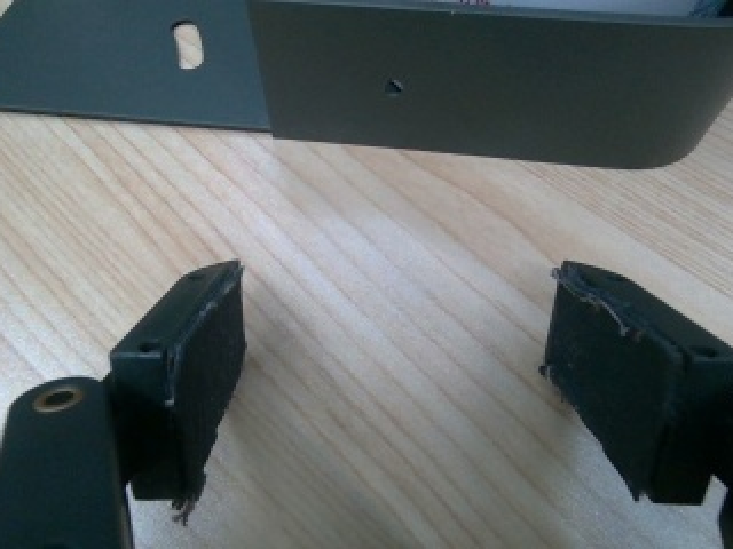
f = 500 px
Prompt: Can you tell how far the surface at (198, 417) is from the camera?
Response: 66 mm

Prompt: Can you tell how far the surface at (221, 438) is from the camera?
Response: 98 mm

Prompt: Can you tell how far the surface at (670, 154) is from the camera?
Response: 131 mm

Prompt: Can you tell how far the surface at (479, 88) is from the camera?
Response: 116 mm

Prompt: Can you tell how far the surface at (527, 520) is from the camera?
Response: 92 mm

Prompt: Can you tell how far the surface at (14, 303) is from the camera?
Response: 112 mm

